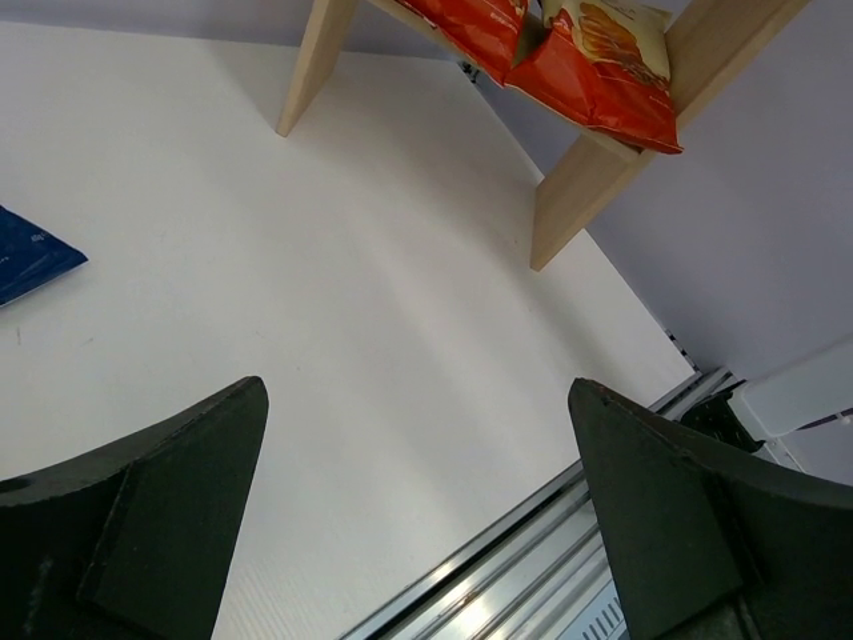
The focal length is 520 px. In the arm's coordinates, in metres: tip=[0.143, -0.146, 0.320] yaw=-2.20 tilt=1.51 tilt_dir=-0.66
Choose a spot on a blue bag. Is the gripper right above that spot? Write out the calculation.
Blue bag: at (33, 259)
Going straight down, the gripper lands at: (236, 579)
Error right in the picture ≈ -0.206 m
Error up in the picture ≈ 0.207 m
Picture right, in the arm's axes = (cos(yaw), sin(yaw)) = (cos(-2.20), sin(-2.20)) = (-0.589, -0.808)
Picture up, in the arm's axes = (-sin(yaw), cos(yaw)) = (0.808, -0.589)
Move = error right × picture right + error up × picture up = -0.206 × (-0.589, -0.808) + 0.207 × (0.808, -0.589) = (0.289, 0.045) m
Target = tip + move = (0.143, -0.146) + (0.289, 0.045) = (0.432, -0.101) m
Distance to move = √(0.289² + 0.045²) = 0.292 m
Lined up (within 0.02 m)? 0.292 ≥ 0.02, so no
